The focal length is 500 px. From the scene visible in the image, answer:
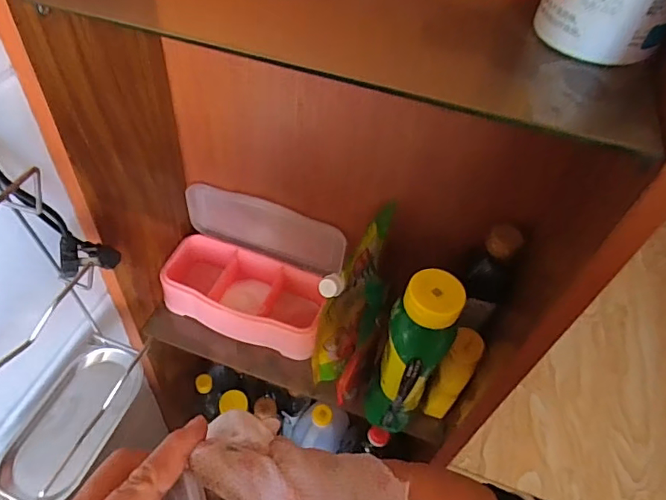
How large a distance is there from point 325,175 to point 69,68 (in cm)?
27.8

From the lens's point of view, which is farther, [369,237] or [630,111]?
[369,237]

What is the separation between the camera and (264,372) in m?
0.657

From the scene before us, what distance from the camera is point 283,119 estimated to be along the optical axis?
1.741ft

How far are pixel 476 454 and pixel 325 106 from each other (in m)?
1.165

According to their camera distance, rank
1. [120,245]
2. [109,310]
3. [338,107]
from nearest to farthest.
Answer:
[338,107], [120,245], [109,310]

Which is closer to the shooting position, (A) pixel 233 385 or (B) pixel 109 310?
(B) pixel 109 310

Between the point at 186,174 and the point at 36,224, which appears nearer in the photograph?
the point at 36,224

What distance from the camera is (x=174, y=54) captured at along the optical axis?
0.515 m

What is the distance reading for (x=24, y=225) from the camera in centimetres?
41.2

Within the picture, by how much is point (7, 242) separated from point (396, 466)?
35.7cm

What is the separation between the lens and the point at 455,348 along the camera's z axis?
0.545 m

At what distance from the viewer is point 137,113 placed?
501 millimetres

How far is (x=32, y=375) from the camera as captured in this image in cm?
50.4

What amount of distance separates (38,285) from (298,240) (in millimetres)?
314

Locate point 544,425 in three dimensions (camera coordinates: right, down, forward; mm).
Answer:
(584, 488, 1424)

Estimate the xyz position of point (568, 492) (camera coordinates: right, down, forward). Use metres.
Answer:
(0.605, 0.626, 1.326)

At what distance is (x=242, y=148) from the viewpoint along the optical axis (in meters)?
0.587

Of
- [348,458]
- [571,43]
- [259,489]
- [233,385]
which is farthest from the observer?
[233,385]

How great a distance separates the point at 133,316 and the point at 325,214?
0.279m

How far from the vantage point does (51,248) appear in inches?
17.28

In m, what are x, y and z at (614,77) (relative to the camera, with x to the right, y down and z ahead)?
(0.175, -0.107, 0.323)

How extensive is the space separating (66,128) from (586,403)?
61.00 inches
